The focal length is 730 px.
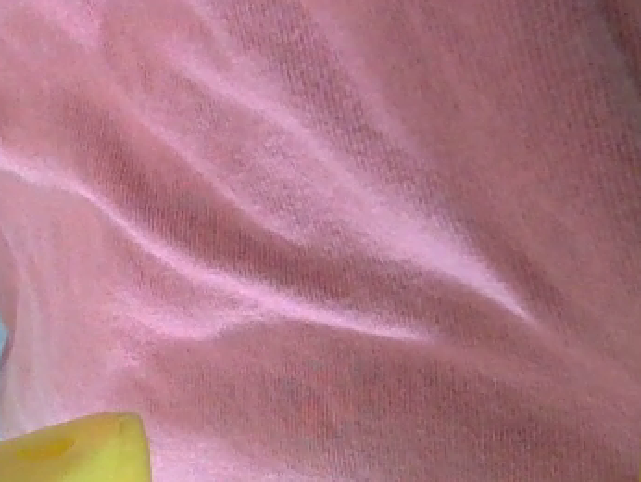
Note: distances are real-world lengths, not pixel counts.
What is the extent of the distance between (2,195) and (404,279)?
0.498 ft

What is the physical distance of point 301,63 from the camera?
0.361 feet

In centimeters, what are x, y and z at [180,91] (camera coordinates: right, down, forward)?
(-2.6, -2.8, 13.8)

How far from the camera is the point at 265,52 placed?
114 millimetres

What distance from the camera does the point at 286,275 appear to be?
13.5 cm

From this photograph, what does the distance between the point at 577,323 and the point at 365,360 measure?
4.5cm

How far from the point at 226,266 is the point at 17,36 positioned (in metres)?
0.081

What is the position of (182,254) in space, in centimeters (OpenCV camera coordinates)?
(-2.8, 0.3, 15.1)

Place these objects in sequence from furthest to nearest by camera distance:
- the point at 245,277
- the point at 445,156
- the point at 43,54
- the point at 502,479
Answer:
1. the point at 43,54
2. the point at 245,277
3. the point at 502,479
4. the point at 445,156

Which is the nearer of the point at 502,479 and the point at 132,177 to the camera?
the point at 502,479

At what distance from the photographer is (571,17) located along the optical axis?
75 millimetres

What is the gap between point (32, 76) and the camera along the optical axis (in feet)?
0.575

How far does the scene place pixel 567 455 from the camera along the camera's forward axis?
11.1 centimetres

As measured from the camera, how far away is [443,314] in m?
0.115

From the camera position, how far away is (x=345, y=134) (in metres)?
0.110

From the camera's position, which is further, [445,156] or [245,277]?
[245,277]

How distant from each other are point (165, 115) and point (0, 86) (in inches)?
2.59

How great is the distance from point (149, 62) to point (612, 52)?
0.094 m

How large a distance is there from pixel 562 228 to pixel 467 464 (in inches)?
2.03

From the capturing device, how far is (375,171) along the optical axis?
0.108 meters

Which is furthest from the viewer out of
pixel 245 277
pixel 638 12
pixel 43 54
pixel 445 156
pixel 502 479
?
pixel 43 54

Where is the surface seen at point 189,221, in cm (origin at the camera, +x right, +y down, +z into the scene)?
(-2.6, -0.4, 14.8)

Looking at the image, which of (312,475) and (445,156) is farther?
(312,475)
